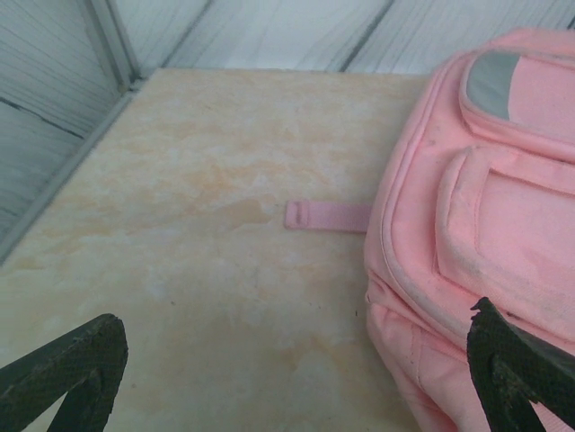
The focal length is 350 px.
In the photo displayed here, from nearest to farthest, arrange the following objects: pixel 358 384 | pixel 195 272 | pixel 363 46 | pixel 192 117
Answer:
pixel 358 384 → pixel 195 272 → pixel 192 117 → pixel 363 46

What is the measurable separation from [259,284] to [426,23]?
1.186 ft

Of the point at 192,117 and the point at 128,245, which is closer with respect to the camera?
the point at 128,245

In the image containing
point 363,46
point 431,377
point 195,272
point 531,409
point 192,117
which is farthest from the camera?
point 363,46

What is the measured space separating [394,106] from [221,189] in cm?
18.8

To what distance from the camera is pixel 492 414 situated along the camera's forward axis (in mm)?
81

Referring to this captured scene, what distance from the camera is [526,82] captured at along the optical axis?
0.838ft

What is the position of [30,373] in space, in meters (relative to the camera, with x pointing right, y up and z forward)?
(-0.045, -0.028, 0.062)

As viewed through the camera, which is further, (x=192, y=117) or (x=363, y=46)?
(x=363, y=46)

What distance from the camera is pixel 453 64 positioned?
291 mm

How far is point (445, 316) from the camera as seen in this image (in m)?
0.139

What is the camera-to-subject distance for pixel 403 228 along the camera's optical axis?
0.566ft

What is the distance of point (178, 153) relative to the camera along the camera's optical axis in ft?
0.994

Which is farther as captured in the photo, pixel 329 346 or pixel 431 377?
pixel 329 346

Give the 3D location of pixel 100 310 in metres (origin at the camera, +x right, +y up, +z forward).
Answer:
(-0.107, -0.055, 0.203)

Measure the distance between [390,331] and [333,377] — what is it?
1.54 inches

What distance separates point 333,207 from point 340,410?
0.431 ft

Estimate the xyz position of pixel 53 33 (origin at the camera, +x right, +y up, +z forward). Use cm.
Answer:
(-23.7, 18.6, 35.6)

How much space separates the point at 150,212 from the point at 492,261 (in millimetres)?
216

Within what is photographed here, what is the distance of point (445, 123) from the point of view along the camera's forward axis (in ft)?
0.760

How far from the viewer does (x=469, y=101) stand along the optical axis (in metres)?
0.239

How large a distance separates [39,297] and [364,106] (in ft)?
0.992

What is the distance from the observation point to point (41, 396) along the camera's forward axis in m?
0.063
